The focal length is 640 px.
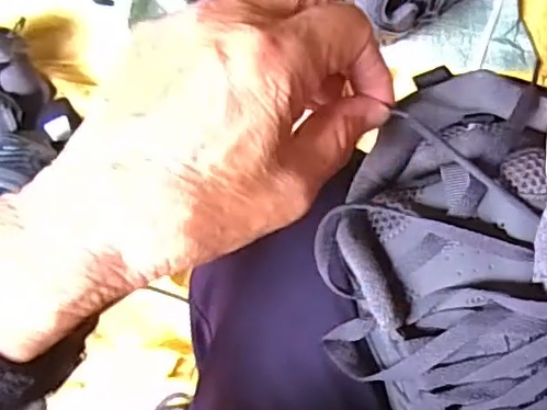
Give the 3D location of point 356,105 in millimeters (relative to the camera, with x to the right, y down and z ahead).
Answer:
(34, -39, 252)

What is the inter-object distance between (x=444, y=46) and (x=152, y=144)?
590mm

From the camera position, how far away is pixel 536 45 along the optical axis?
28.11 inches

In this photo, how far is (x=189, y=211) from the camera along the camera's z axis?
211mm

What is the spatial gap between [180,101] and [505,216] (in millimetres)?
130

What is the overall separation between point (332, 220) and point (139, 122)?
0.292 feet

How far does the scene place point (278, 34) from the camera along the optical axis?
0.21m

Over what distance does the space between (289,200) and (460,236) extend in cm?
7.2

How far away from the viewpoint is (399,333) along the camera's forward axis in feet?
0.83

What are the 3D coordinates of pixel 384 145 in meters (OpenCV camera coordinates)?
(0.054, -0.028, 0.301)

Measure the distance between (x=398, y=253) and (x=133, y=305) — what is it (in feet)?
1.88

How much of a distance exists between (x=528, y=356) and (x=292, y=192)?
11.4cm

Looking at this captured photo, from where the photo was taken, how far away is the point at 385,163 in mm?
301

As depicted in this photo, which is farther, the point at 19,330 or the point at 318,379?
the point at 318,379

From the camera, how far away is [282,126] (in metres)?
0.21

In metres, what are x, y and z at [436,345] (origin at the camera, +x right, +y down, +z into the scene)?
(0.064, 0.055, 0.242)

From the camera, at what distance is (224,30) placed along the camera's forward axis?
0.702 ft

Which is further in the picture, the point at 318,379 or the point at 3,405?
the point at 318,379

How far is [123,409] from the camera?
2.663 ft

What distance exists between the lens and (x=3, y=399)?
0.22 m
